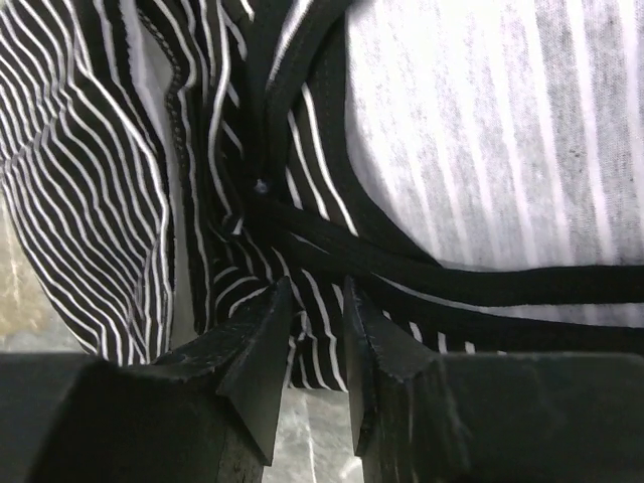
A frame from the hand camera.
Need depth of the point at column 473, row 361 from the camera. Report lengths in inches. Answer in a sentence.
Relative to the camera, the point at column 473, row 361 sits at a depth of 1.3 in.
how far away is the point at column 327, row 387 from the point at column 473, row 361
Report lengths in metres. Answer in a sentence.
The Euclidean distance from the point at column 473, row 361 to the point at column 327, row 387 measures 0.148 m.
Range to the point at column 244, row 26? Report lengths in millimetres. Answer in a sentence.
Measured from the camera, the point at column 244, row 26 is 135 mm away.
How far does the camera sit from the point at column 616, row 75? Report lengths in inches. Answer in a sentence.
The distance from the camera to the point at column 616, row 75 is 3.7 in.
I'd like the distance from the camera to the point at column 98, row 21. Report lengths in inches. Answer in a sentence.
From the viewpoint of this photo, the point at column 98, row 21 is 5.4 in away.
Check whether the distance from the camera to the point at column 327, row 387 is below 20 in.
yes
